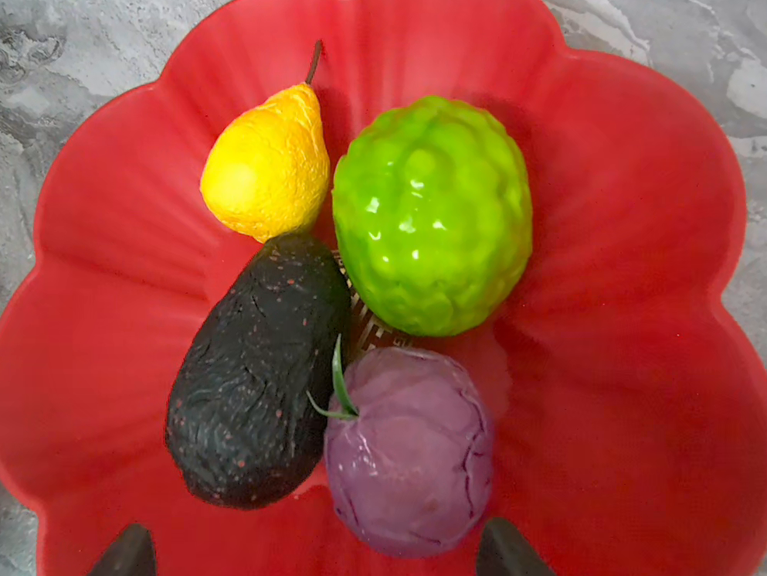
**If the camera were centred on the bumpy green ball and should pan to centre the yellow pear, which pan direction would be an error, left or right?**
right

**If the gripper were lined up over the dark avocado but meant to reach the bumpy green ball, which way should it shift in the image, right or left?**
right

**If this photo were rotated 180 degrees, which side of the small purple fruit at 408,450 would the dark avocado be on: right or left?**
right

**Which side of the yellow pear, left or right as the camera sees it, would you poke so that it slides farther from the small purple fruit at 408,450?**
right

**If I push the red scalloped fruit bowl at 646,362 from its right side, will it move away from the centre or toward the centre of the photo?**
toward the centre

